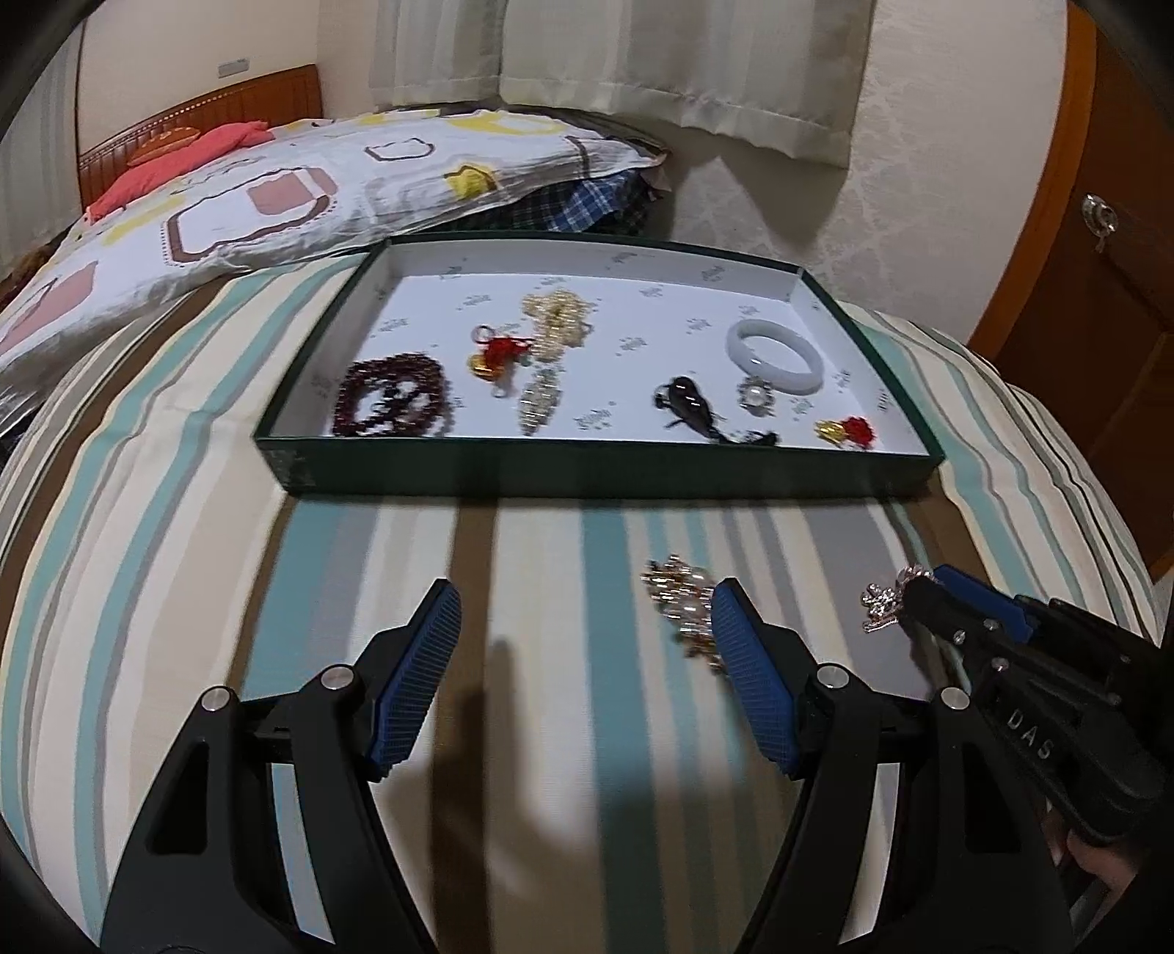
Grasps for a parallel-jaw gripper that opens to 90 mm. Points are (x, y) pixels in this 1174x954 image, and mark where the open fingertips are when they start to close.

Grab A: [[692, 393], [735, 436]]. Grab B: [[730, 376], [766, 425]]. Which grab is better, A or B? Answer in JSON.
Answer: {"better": "B", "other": "misses"}

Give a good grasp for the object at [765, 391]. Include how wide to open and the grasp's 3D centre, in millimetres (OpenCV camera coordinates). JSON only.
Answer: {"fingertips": [[729, 380], [773, 418]], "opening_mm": 35, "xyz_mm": [93, -42, 241]}

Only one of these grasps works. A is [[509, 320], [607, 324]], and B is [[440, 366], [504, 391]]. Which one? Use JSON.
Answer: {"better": "A", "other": "slips"}

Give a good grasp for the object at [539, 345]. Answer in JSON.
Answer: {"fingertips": [[495, 332], [615, 322]]}

